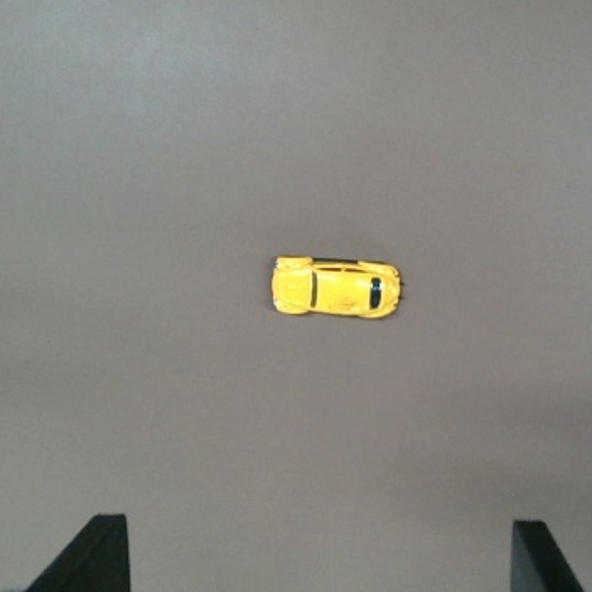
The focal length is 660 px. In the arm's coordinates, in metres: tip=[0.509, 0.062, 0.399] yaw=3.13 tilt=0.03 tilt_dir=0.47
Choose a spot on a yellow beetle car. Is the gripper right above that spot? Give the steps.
Yellow beetle car: pixel (361, 289)
Going straight down, the gripper lands at: (364, 309)
Offset right in the image ≈ -0.001 m
Offset up in the image ≈ 0.017 m
Image right, in the arm's axes = (cos(yaw), sin(yaw)) = (cos(3.13), sin(3.13)) = (-1.000, 0.012)
Image up, in the arm's axes = (-sin(yaw), cos(yaw)) = (-0.012, -1.000)
Move = offset right × image right + offset up × image up = -0.001 × (-1.000, 0.012) + 0.017 × (-0.012, -1.000) = (0.001, -0.017) m
Goal = tip + move = (0.509, 0.062) + (0.001, -0.017) = (0.510, 0.045) m
Distance to move = √(0.001² + (-0.017)²) = 0.017 m
Lined up (within 0.02 m)? 0.017 < 0.02, so yes
